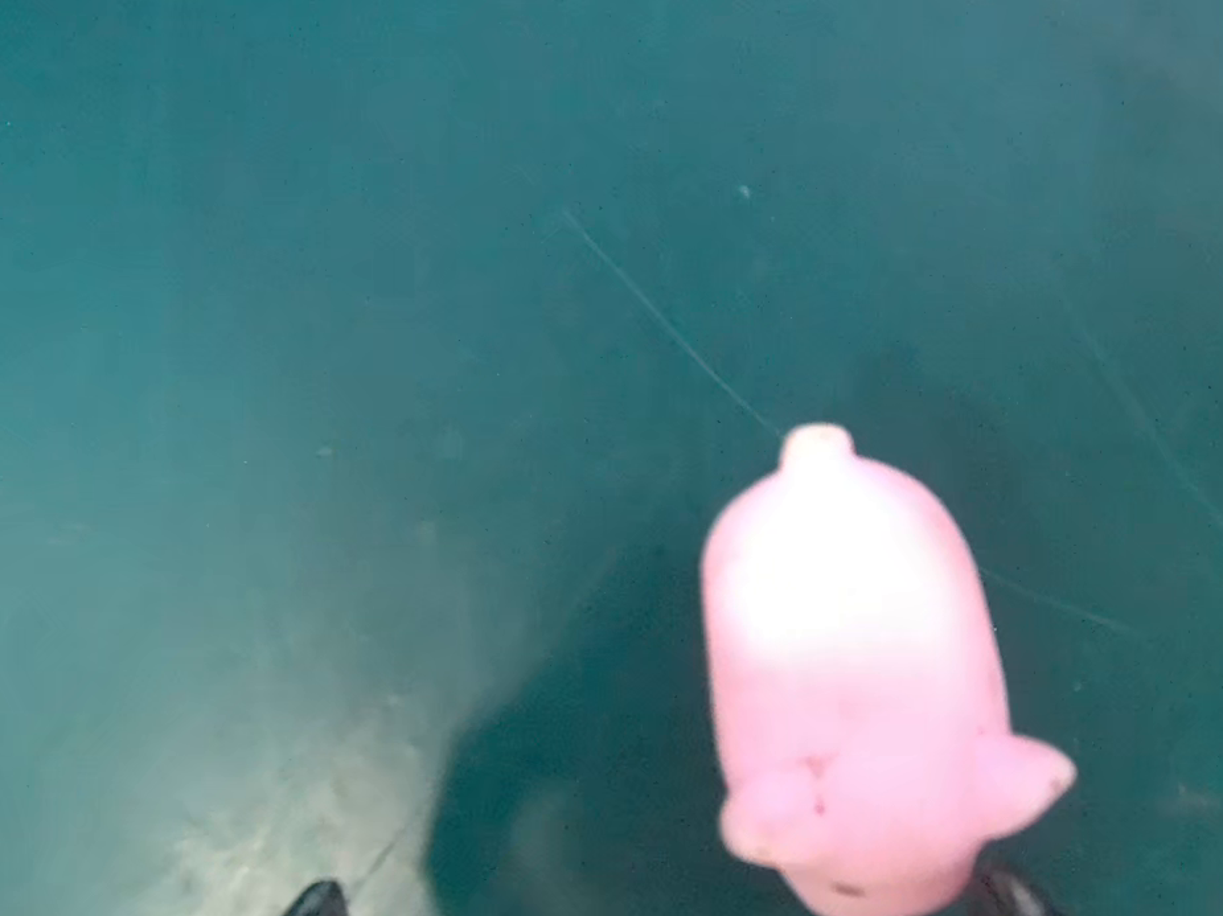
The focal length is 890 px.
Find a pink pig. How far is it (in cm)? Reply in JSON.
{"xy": [885, 771], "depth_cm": 8.2}
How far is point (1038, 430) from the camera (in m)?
0.111
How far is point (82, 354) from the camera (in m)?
0.117
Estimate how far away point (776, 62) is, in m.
0.117
